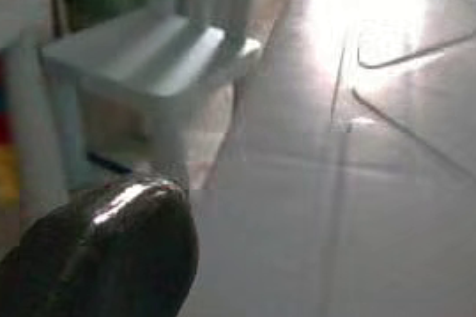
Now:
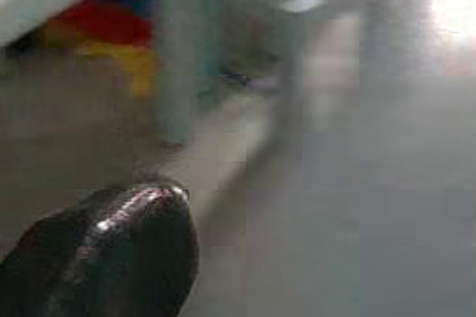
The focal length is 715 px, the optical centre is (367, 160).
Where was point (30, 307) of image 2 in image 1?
on the gripper
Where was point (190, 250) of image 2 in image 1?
on the gripper
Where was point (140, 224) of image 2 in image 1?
on the gripper
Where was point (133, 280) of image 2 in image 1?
on the gripper
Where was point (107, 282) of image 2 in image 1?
on the gripper
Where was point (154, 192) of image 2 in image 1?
on the gripper
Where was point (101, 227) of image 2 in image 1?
on the gripper
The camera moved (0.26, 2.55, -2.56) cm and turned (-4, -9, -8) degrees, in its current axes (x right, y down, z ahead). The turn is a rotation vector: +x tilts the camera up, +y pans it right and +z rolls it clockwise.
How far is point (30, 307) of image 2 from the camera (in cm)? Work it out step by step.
Match in image 1: it moves with the camera, so can't triangulate
Depth by eye ≈ 6.5 cm
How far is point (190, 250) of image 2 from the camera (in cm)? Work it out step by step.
Match in image 1: it moves with the camera, so can't triangulate
Depth by eye ≈ 10.3 cm
